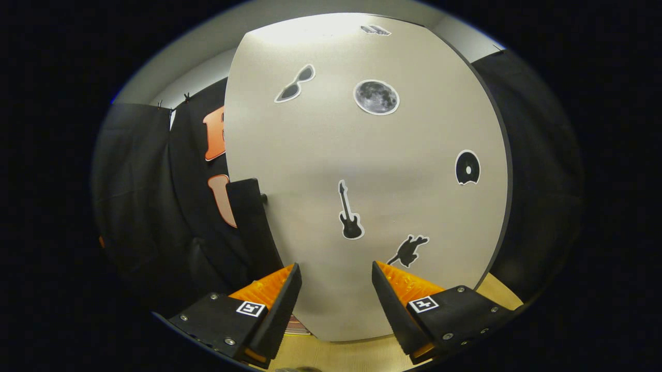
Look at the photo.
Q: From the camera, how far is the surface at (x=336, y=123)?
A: 13.6 centimeters
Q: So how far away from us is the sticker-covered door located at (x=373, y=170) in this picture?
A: 14.0 centimeters
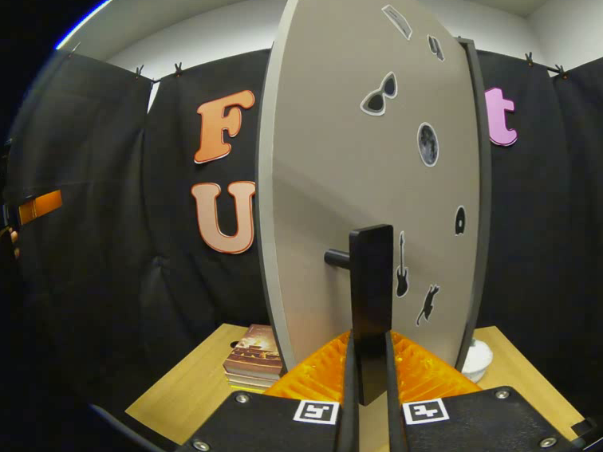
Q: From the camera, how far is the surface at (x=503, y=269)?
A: 30.4 centimeters
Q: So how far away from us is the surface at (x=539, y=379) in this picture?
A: 14.5 centimeters
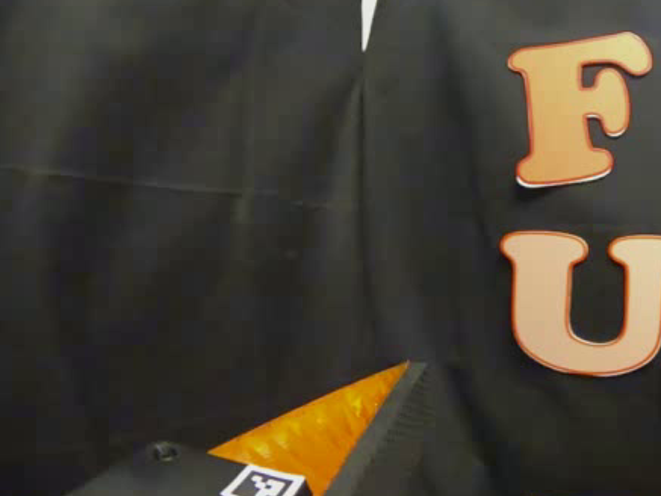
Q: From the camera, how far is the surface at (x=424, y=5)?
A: 96.1 centimeters
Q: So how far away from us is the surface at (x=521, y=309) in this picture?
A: 88.2 centimeters
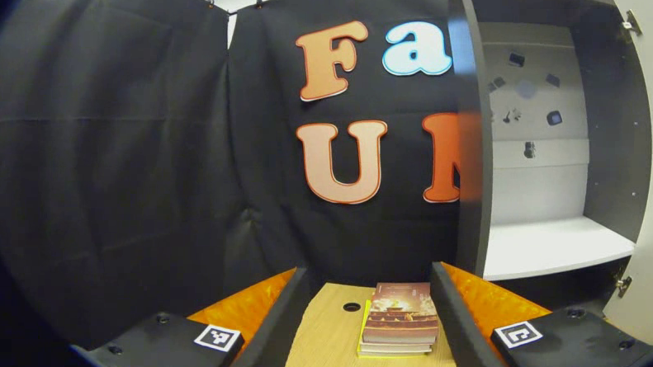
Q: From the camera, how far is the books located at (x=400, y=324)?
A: 53.1 centimeters
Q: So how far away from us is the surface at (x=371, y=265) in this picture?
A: 94.8 centimeters
